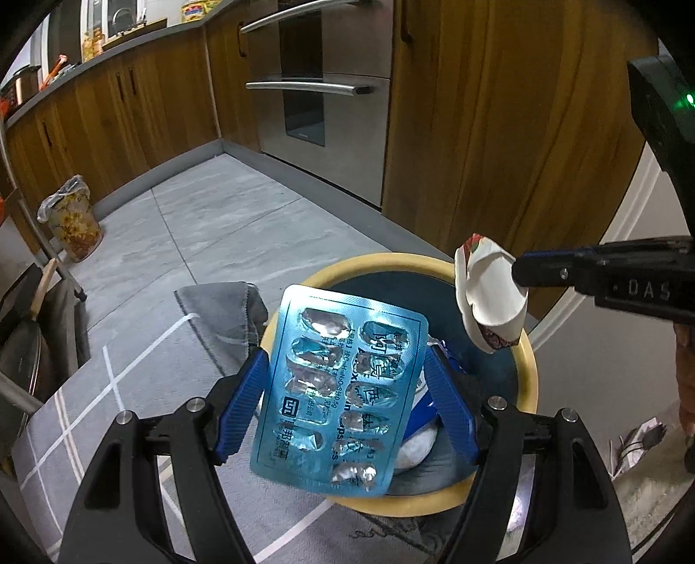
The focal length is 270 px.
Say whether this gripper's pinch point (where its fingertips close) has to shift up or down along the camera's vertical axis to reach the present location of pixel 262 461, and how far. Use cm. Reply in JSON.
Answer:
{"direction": "down", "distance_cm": 4.4}

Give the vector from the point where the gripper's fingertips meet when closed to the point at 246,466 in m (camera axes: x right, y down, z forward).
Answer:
(-0.082, 0.119, 0.046)

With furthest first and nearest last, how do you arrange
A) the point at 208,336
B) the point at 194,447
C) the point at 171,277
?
the point at 171,277 → the point at 208,336 → the point at 194,447

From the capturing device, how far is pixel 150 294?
23.42 inches

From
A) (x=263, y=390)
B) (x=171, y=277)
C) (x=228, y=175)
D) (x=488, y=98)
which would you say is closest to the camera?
(x=263, y=390)

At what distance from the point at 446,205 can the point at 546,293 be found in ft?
0.84

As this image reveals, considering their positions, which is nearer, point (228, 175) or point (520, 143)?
point (520, 143)

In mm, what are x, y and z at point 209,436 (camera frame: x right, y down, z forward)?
(-41, 46, 63)

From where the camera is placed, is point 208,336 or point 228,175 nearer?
point 208,336

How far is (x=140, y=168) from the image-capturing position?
3.025ft

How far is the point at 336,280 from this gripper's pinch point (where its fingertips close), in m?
0.15

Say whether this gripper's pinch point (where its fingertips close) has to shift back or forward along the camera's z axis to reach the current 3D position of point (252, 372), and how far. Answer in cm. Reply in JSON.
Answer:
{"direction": "back", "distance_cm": 3.5}

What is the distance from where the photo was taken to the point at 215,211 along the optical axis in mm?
842

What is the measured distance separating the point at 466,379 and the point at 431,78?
466 millimetres

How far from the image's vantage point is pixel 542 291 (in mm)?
392

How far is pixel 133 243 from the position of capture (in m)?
0.75

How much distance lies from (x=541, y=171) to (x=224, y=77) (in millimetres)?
1184

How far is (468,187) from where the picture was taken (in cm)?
41.5

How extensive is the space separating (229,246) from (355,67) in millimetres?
573

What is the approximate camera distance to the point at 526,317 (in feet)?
1.47

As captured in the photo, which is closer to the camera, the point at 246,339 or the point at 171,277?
the point at 246,339

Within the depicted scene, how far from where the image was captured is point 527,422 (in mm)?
64

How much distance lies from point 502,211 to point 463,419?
1.403ft

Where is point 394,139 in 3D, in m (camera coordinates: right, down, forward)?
(0.099, -0.292, 0.473)

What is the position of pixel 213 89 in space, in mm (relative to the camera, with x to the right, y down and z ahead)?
(-636, -949, 920)

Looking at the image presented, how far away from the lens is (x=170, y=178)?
3.536 feet

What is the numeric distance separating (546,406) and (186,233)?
1075 mm
